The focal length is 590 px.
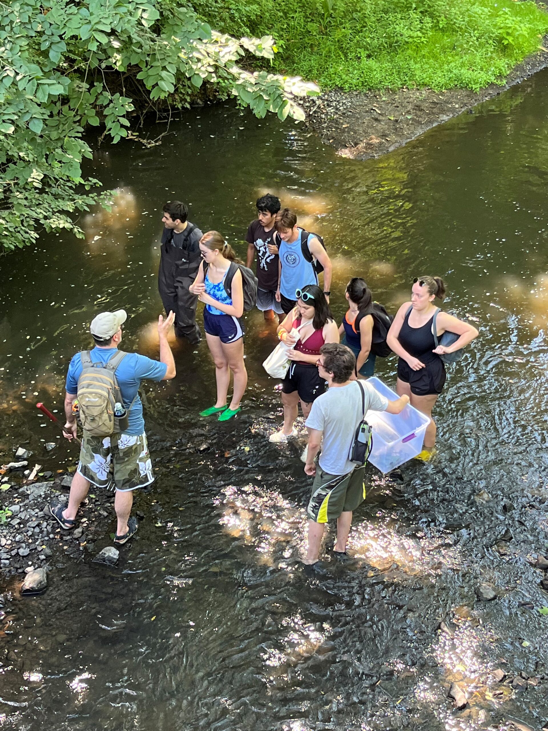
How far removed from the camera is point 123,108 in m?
6.08

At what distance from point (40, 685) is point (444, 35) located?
19554mm

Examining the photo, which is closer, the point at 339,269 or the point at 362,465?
the point at 362,465

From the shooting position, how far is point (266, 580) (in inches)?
196

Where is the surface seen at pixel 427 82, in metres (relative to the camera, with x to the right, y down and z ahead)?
(4.14, -7.64, 15.90)

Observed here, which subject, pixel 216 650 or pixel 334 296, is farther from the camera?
pixel 334 296

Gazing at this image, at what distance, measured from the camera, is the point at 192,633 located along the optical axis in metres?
4.61

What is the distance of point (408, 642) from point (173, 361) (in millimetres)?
2887

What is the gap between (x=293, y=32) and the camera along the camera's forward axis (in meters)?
17.1

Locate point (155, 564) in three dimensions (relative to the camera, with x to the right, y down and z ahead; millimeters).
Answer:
(-1030, 1736, 5148)

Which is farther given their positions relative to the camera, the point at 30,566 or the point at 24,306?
the point at 24,306

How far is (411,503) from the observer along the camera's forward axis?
5590 mm

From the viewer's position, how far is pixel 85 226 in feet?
34.5

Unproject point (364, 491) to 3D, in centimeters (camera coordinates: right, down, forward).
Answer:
(78, 108, 506)

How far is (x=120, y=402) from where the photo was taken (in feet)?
15.3

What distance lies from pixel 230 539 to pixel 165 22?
19.5 ft

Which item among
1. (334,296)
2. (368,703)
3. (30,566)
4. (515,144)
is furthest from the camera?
(515,144)

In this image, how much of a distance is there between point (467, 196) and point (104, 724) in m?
10.4

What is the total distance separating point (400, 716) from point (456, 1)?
2131 cm

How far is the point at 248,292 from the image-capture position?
20.3ft

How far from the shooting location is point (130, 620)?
4.70 meters

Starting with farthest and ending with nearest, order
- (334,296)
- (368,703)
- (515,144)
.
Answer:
(515,144), (334,296), (368,703)

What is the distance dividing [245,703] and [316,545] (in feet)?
4.28
